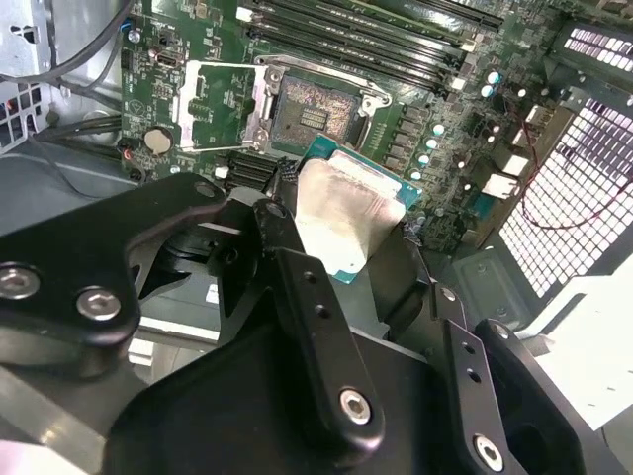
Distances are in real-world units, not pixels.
> how far is it point (160, 259) to point (491, 50)
About 26.9 cm.
> How far into the scene is point (434, 265), counting from the camera?
About 34.8 cm.
> please estimate depth for point (491, 50)
About 26.8 cm.
> depth from camera for point (191, 160)
About 32.1 cm.
> Is point (269, 310) nearer to the camera than point (603, 217), or the other way round?
Point (269, 310).
